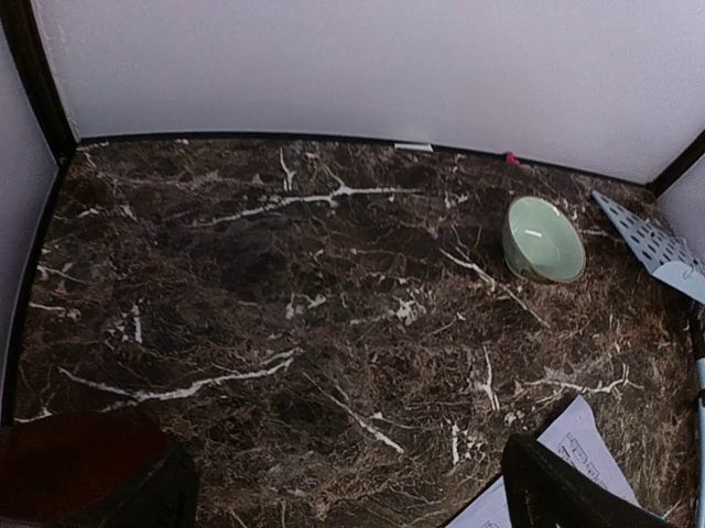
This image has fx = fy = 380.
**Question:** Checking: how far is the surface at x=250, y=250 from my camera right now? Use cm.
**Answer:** 38.1 centimetres

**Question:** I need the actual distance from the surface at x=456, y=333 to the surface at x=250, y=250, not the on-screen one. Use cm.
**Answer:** 23.1 centimetres

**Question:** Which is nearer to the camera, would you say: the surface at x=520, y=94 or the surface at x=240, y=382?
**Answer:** the surface at x=240, y=382

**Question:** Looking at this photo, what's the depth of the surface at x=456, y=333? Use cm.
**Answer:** 38.1 centimetres

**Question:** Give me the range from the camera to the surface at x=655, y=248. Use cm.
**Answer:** 46.7 centimetres

